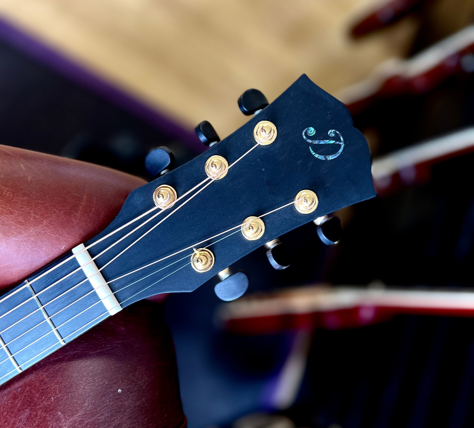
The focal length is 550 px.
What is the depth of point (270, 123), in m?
0.312
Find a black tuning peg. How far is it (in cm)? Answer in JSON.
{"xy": [231, 285], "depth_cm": 31.8}
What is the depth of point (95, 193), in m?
0.333
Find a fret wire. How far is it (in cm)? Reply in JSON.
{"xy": [45, 315], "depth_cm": 32.4}
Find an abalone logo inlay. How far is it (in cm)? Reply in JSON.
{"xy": [323, 141], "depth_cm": 30.9}
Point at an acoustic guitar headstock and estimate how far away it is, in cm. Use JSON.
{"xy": [237, 195], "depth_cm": 31.9}
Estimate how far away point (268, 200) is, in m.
0.318
